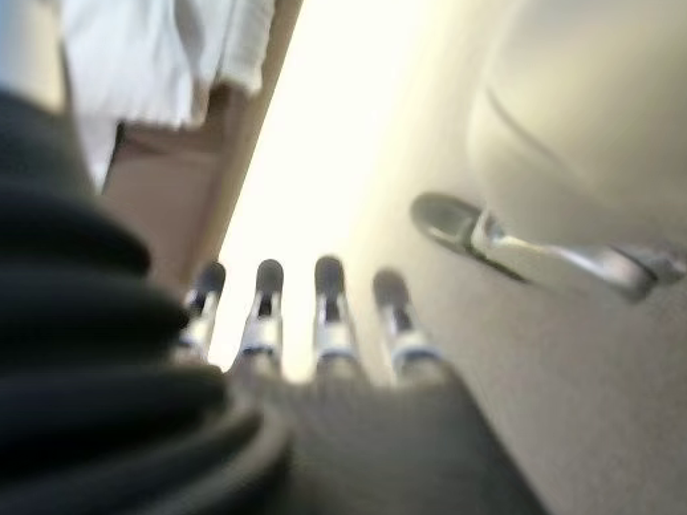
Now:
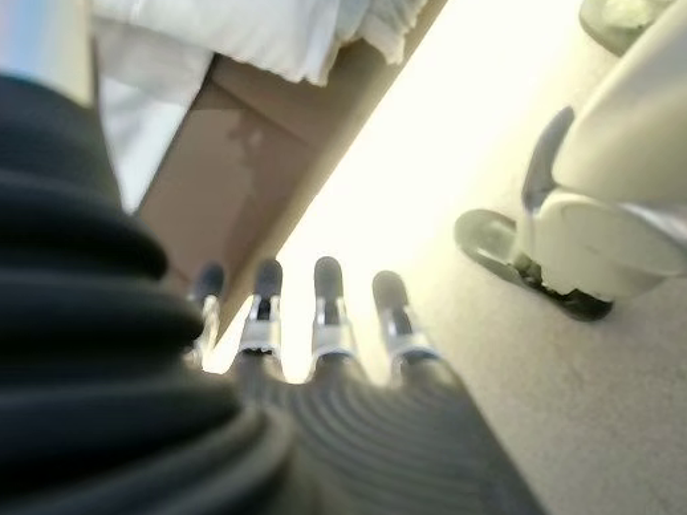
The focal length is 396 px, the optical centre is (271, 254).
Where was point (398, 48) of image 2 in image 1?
[257, 78]
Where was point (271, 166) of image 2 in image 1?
[188, 190]
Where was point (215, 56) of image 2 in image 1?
[120, 118]
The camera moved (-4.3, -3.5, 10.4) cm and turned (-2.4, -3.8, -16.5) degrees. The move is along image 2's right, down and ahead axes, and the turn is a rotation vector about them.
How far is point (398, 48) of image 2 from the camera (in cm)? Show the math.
Same point in image 1: (257, 78)
Lens distortion: small
With the camera's turn undone = (257, 78) rotated by (2.4, 3.8, 16.5) degrees = (337, 64)
Shift in x = 337 - 398 = -61 px
Pixels from centre = 337 - 271 = 66 px
Depth = (focal length * move right - pixels from centre * move ahead) / shift = (396 * (-4.3) - 66 * 10.4) / (-61) = (-1702.8 - 686.4) / (-61) = -2389.2 / (-61) = 39.2 cm
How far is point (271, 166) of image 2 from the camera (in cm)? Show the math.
Same point in image 1: (188, 190)
Lens distortion: small
With the camera's turn undone = (188, 190) rotated by (2.4, 3.8, 16.5) degrees = (238, 157)
Shift in x = 238 - 271 = -33 px
Pixels from centre = 238 - 271 = -33 px
Depth = (focal length * move right - pixels from centre * move ahead) / shift = (396 * (-4.3) - (-33) * 10.4) / (-33) = (-1702.8 - (-343.2)) / (-33) = -1359.6 / (-33) = 41.2 cm
